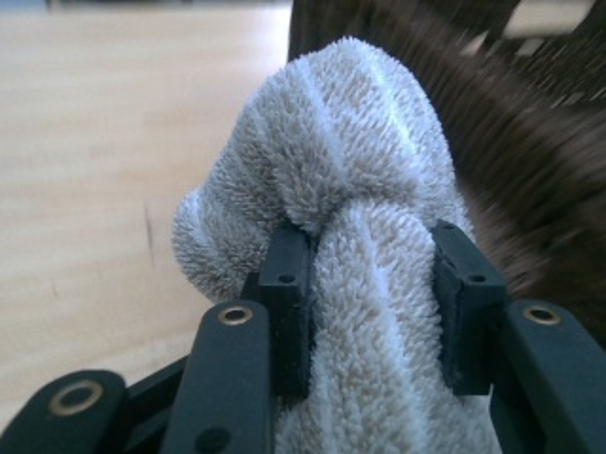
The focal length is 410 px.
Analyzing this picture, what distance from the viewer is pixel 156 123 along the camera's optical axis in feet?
0.906

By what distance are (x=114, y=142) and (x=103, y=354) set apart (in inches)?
5.54

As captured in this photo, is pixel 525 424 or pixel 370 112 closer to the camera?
pixel 525 424

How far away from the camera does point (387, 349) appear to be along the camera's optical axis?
0.252 feet

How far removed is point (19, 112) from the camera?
0.268m

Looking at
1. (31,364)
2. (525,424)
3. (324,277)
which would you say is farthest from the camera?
(31,364)

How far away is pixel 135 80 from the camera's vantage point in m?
0.308

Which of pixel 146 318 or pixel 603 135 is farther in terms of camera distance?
pixel 603 135

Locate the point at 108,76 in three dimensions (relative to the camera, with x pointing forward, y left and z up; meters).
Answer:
(0.308, 0.143, 0.112)

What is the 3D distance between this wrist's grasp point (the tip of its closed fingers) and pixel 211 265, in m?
0.044

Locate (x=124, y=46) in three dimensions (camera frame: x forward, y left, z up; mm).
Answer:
(340, 146, 148)

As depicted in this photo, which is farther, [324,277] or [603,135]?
[603,135]

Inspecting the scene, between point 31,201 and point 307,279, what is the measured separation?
0.652 feet

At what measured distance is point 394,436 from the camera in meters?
0.071

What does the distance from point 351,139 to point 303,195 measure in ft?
0.055

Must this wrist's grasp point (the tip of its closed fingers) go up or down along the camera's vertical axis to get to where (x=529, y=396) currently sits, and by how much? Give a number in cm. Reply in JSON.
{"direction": "down", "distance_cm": 1.9}

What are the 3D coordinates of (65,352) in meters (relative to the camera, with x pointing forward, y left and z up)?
(0.171, 0.097, -0.051)

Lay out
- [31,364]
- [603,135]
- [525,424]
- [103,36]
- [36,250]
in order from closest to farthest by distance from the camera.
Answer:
[525,424] → [31,364] → [36,250] → [603,135] → [103,36]

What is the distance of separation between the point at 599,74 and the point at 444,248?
1.139 feet

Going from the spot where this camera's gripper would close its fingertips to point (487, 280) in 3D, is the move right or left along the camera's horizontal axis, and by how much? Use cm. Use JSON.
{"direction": "right", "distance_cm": 1.9}

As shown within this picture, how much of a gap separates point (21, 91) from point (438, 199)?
301 mm

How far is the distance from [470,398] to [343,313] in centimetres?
3.1

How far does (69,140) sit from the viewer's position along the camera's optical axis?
0.256 meters

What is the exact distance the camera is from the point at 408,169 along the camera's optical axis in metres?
0.090

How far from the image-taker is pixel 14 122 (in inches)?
10.29

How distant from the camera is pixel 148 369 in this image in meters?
0.170

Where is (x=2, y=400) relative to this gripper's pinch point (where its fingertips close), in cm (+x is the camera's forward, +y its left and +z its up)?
(4.5, 12.7, -5.8)
